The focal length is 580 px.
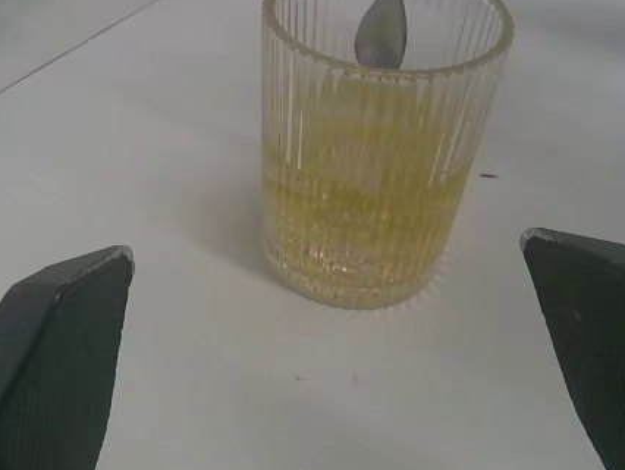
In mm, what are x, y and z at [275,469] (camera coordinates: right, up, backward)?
(-10, -62, -157)

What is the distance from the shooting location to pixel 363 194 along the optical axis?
0.166m

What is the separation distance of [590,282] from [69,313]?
0.233 ft

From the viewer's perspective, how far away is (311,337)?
0.621 feet

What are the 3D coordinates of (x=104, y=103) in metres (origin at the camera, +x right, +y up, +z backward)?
(-0.101, 0.064, -0.271)

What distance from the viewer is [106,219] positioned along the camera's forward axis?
8.61 inches

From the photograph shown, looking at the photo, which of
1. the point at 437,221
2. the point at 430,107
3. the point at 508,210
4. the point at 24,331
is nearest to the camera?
the point at 24,331

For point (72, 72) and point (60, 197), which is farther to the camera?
point (72, 72)

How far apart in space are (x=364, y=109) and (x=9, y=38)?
257 millimetres

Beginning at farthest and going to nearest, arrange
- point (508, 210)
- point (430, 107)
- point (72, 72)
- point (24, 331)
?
point (72, 72) > point (508, 210) > point (430, 107) > point (24, 331)

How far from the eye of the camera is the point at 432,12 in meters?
0.178

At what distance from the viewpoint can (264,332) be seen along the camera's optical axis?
189 millimetres

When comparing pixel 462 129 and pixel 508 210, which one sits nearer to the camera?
pixel 462 129

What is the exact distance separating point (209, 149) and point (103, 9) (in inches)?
6.01

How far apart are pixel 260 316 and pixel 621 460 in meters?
0.128

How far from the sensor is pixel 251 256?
8.30 inches

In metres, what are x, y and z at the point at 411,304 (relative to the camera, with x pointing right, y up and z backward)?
(0.033, -0.023, -0.199)

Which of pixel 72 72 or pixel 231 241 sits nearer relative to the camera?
pixel 231 241

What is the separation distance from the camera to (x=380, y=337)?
0.190 m

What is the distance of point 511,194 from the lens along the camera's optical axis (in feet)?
0.777

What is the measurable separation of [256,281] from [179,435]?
60 millimetres

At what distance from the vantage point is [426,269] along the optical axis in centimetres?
19.9

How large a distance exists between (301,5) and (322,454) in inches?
5.09
